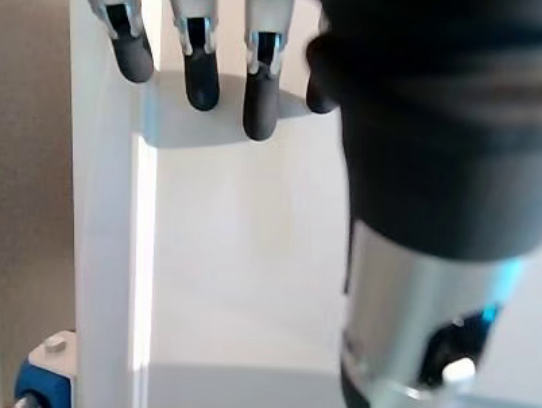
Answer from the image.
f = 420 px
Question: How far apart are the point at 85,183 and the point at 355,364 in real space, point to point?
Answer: 162 millimeters.

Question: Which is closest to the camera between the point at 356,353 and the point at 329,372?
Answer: The point at 356,353.

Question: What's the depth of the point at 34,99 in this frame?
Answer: 528 millimeters.

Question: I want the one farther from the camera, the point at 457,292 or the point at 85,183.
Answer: The point at 85,183.

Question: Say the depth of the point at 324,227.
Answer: 173 millimeters.

